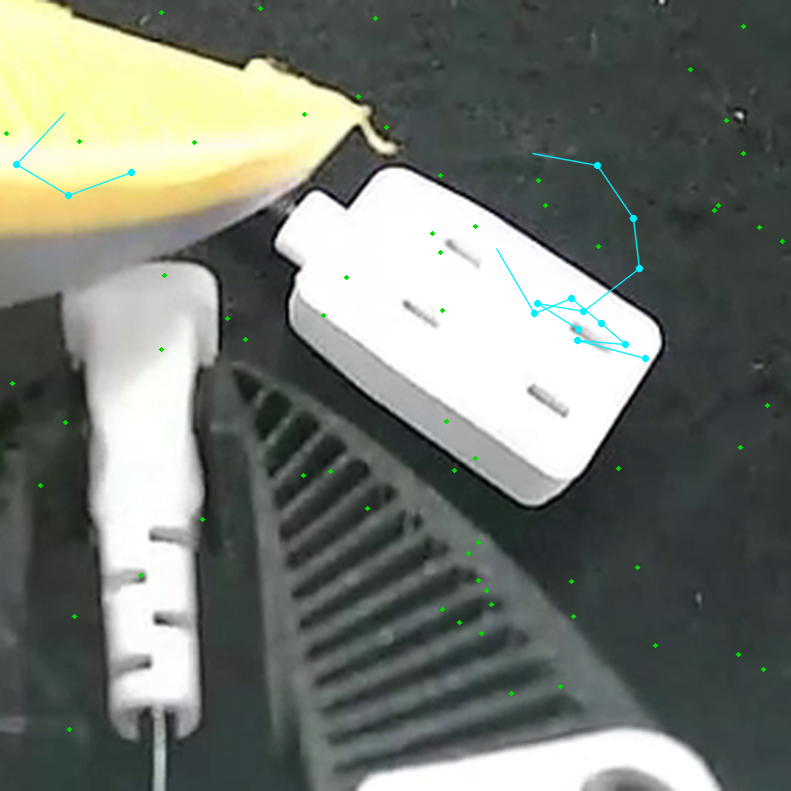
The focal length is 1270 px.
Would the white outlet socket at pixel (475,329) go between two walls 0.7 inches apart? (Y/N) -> N
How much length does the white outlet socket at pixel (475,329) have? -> It measures roughly 2 inches.
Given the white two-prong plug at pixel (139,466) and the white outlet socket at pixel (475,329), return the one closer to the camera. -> The white two-prong plug is in front.
